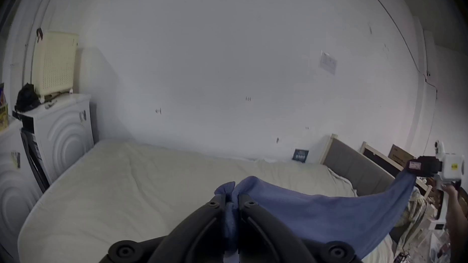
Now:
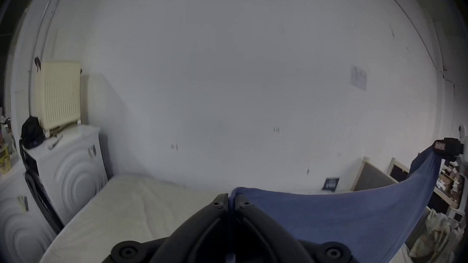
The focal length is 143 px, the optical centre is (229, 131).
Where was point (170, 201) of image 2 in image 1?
[152, 158]
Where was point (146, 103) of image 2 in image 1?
[136, 71]
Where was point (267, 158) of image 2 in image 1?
[239, 124]
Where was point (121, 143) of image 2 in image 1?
[109, 109]
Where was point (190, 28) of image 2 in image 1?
[181, 9]
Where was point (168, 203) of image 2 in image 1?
[150, 159]
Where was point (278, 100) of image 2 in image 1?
[251, 73]
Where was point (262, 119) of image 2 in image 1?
[236, 89]
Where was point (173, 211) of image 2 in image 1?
[155, 165]
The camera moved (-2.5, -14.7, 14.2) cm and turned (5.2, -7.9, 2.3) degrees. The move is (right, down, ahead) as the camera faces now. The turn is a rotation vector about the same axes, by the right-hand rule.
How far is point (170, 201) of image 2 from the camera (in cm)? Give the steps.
Match in image 1: (152, 158)
Lens distortion: too large to triangulate
Estimated depth ≈ 73.6 cm
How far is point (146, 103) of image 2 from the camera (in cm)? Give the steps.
Match in image 1: (136, 71)
Lens distortion: too large to triangulate
Estimated depth ≈ 83.8 cm
